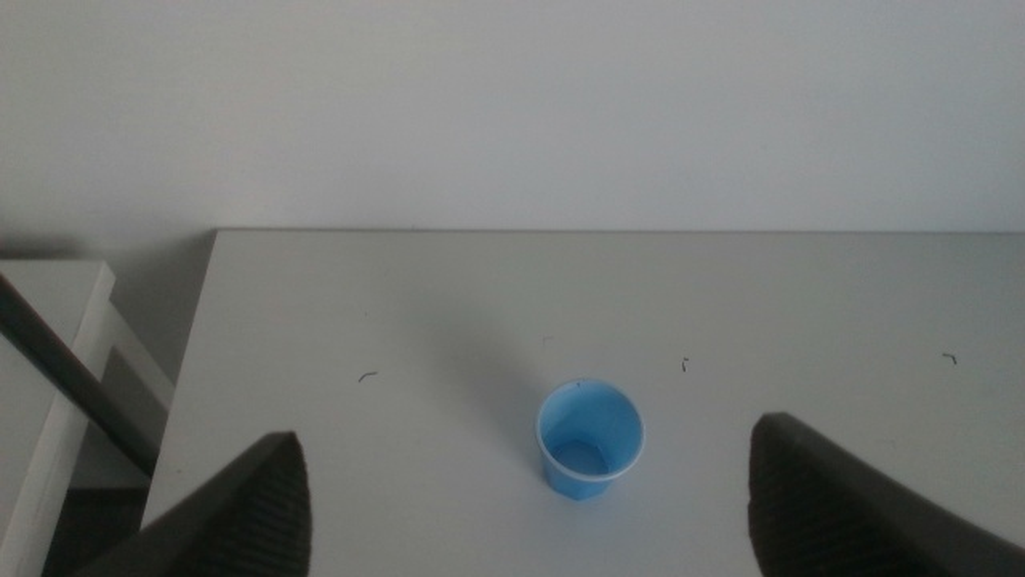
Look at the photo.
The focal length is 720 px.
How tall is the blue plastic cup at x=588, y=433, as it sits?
76 mm
